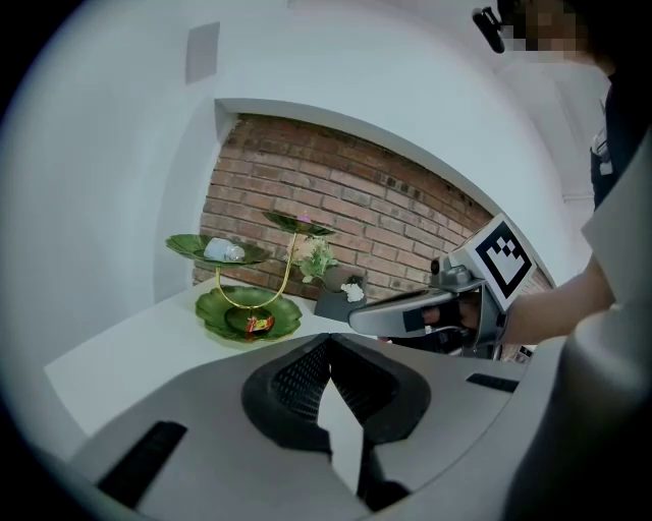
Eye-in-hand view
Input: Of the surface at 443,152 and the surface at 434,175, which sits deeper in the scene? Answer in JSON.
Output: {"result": "surface at 434,175"}
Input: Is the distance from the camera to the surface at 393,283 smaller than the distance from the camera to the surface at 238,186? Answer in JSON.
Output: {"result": false}
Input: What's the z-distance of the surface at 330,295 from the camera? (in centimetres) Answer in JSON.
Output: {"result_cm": 48.8}
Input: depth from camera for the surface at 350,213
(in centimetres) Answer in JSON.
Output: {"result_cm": 57.9}
